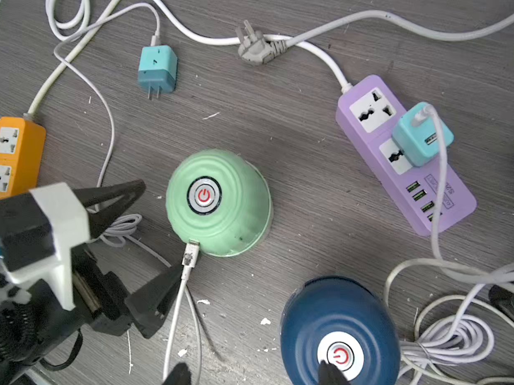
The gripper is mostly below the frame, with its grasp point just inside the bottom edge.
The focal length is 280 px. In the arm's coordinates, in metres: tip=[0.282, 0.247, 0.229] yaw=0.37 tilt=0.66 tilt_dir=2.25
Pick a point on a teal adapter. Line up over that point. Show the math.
Teal adapter: pixel (413, 136)
Spot straight below the gripper: (296, 319)
Error right in the picture: about 0.094 m
Error up in the picture: about 0.133 m
Picture right, in the arm's axes = (cos(yaw), sin(yaw)) = (cos(0.37), sin(0.37)) = (0.932, 0.362)
Picture up, in the arm's axes = (-sin(yaw), cos(yaw)) = (-0.362, 0.932)
Move = error right * picture right + error up * picture up = 0.094 * (0.932, 0.362) + 0.133 * (-0.362, 0.932) = (0.039, 0.158) m
Target = tip + move = (0.282, 0.247) + (0.039, 0.158) = (0.321, 0.405) m
Distance to move = sqrt(0.039^2 + 0.158^2) = 0.163 m
Lined up to begin with (within 0.02 m)? 0.163 >= 0.02, so no
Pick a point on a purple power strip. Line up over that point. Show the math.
Purple power strip: pixel (369, 112)
Spot straight below the gripper: (296, 319)
Error right in the picture: about 0.070 m
Error up in the picture: about 0.180 m
Picture right, in the arm's axes = (cos(yaw), sin(yaw)) = (cos(0.37), sin(0.37)) = (0.932, 0.362)
Picture up, in the arm's axes = (-sin(yaw), cos(yaw)) = (-0.362, 0.932)
Move = error right * picture right + error up * picture up = 0.070 * (0.932, 0.362) + 0.180 * (-0.362, 0.932) = (0.000, 0.193) m
Target = tip + move = (0.282, 0.247) + (0.000, 0.193) = (0.282, 0.440) m
Distance to move = sqrt(0.000^2 + 0.193^2) = 0.193 m
Lined up to begin with (within 0.02 m)? 0.193 >= 0.02, so no
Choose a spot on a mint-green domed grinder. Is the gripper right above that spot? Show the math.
Mint-green domed grinder: pixel (220, 210)
Spot straight below the gripper: (296, 319)
Error right in the picture: about -0.057 m
Error up in the picture: about 0.075 m
Picture right, in the arm's axes = (cos(yaw), sin(yaw)) = (cos(0.37), sin(0.37)) = (0.932, 0.362)
Picture up, in the arm's axes = (-sin(yaw), cos(yaw)) = (-0.362, 0.932)
Move = error right * picture right + error up * picture up = -0.057 * (0.932, 0.362) + 0.075 * (-0.362, 0.932) = (-0.080, 0.049) m
Target = tip + move = (0.282, 0.247) + (-0.080, 0.049) = (0.202, 0.296) m
Distance to move = sqrt((-0.080)^2 + 0.049^2) = 0.094 m
Lined up (within 0.02 m)? 0.094 >= 0.02, so no
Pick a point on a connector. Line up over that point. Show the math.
Connector: pixel (258, 50)
Spot straight below the gripper: (296, 319)
Error right in the picture: about -0.046 m
Error up in the picture: about 0.266 m
Picture right, in the arm's axes = (cos(yaw), sin(yaw)) = (cos(0.37), sin(0.37)) = (0.932, 0.362)
Picture up, in the arm's axes = (-sin(yaw), cos(yaw)) = (-0.362, 0.932)
Move = error right * picture right + error up * picture up = -0.046 * (0.932, 0.362) + 0.266 * (-0.362, 0.932) = (-0.139, 0.231) m
Target = tip + move = (0.282, 0.247) + (-0.139, 0.231) = (0.143, 0.478) m
Distance to move = sqrt((-0.139)^2 + 0.231^2) = 0.270 m
Lined up to begin with (within 0.02 m)? 0.270 >= 0.02, so no
